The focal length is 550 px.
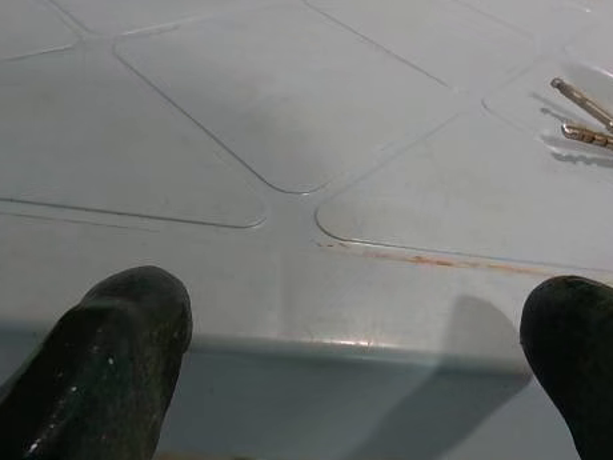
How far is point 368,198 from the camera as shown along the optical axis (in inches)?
6.05

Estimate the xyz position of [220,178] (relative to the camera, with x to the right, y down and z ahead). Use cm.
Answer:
(-2.4, -1.4, 15.0)

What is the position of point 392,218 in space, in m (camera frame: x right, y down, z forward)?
(0.024, -0.003, 0.148)

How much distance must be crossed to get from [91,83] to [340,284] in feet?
0.375

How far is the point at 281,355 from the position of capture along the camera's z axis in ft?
0.357

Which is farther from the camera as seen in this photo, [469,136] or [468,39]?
[468,39]

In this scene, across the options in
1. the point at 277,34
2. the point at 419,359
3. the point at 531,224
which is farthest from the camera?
the point at 277,34

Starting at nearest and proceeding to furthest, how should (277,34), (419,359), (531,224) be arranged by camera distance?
(419,359)
(531,224)
(277,34)

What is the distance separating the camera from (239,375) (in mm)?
111

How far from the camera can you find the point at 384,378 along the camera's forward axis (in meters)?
0.112

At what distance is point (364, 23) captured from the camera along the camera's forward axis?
0.275 meters

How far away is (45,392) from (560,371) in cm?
7.8

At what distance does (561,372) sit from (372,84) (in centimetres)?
15.3

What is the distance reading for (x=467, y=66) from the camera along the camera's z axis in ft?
0.823

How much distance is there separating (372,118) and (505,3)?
0.231 meters

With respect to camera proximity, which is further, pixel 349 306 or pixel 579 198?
pixel 579 198

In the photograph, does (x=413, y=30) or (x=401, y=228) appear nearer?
(x=401, y=228)

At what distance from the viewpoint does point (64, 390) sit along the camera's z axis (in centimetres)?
6.2

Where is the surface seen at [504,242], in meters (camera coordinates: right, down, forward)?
(0.055, 0.003, 0.147)

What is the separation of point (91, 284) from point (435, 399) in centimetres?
7.7

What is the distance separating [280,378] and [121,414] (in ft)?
0.151

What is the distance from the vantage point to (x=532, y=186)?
0.570ft

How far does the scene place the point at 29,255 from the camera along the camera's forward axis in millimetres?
116
